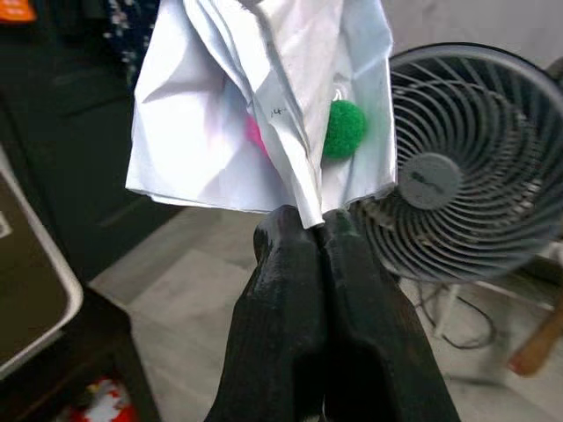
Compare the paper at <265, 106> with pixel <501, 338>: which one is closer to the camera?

the paper at <265, 106>

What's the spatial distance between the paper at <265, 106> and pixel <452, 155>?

31.8cm

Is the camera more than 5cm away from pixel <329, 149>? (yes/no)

yes

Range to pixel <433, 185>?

37.4cm

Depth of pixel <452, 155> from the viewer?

36.2cm

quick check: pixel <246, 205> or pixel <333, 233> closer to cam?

pixel <333, 233>

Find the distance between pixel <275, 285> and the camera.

6.3cm

